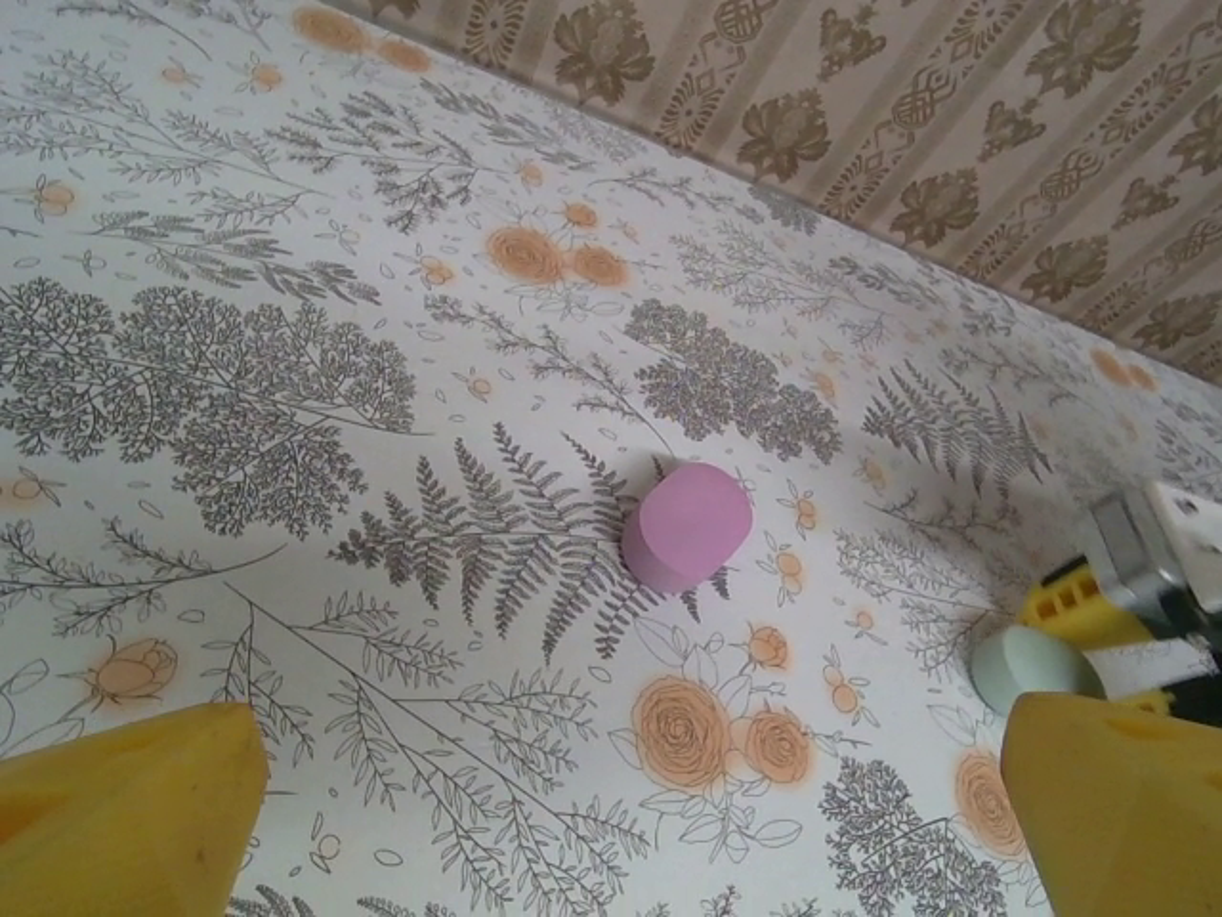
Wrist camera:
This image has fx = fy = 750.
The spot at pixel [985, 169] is 6.2 cm above the work surface.
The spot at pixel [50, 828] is 16.0 cm above the work surface.
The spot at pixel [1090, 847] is 18.3 cm above the work surface.
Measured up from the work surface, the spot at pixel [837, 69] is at 7.6 cm.
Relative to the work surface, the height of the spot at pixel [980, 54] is 12.3 cm.
